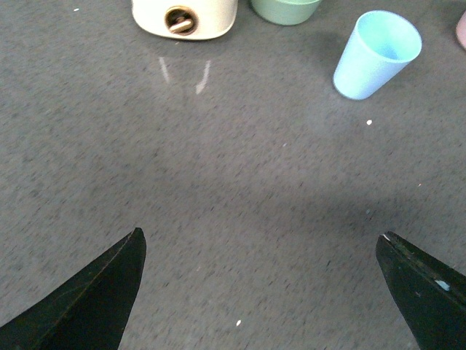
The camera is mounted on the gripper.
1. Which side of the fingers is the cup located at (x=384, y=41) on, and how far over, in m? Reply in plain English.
To line the gripper up with the cup located at (x=384, y=41), it needs to move 0.174 m to the right.
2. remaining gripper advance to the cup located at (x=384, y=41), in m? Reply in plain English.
Looking down the gripper's axis, the fingertips are behind the cup located at (x=384, y=41) by 0.305 m.
